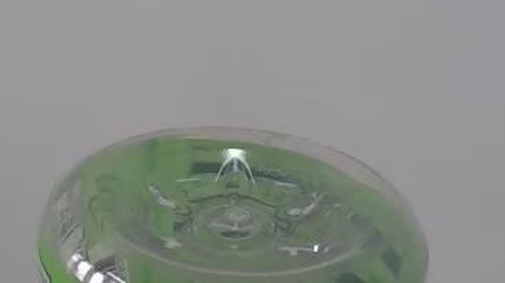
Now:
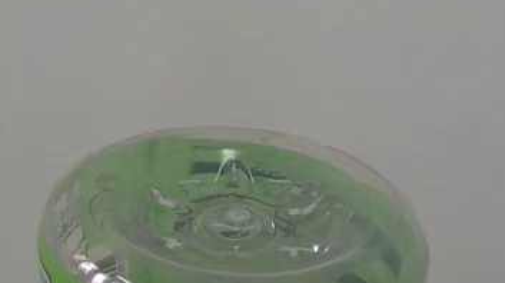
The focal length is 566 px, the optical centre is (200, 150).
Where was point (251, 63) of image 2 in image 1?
[208, 119]
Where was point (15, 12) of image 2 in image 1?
[68, 104]
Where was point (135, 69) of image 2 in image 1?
[141, 129]
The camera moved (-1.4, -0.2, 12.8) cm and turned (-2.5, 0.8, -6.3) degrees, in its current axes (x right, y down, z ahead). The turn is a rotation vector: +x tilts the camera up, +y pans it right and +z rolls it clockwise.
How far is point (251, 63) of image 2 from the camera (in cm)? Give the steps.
Same point in image 1: (208, 119)
Lens distortion: small
Corrected for the turn = (208, 119) rotated by (2.5, -0.8, 6.3) degrees = (205, 95)
Shift in x = 205 - 251 = -46 px
Pixels from centre = 205 - 200 = 5 px
Depth = (focal length * move right - pixels from centre * move ahead) / shift = (566 * (-1.4) - 5 * 12.8) / (-46) = (-792.4 - 64) / (-46) = -856.4 / (-46) = 18.6 cm
